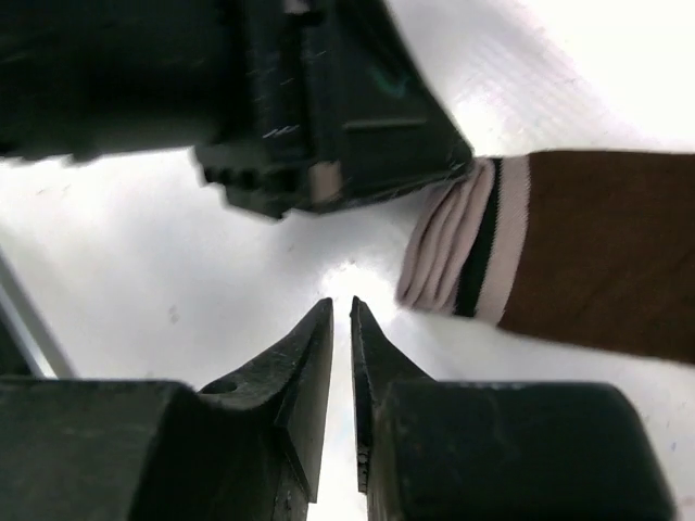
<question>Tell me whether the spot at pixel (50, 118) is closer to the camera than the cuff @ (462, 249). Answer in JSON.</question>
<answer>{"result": true}</answer>
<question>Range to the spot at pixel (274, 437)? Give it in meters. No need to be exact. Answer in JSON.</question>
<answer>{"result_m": 0.07}</answer>
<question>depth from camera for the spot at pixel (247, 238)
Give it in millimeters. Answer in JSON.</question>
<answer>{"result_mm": 232}</answer>
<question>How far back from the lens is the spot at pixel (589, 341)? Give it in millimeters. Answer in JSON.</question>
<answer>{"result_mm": 172}</answer>
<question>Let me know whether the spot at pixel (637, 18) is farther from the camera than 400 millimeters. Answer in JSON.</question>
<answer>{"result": false}</answer>
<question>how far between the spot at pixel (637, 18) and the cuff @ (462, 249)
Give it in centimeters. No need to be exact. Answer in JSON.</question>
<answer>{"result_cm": 12}</answer>
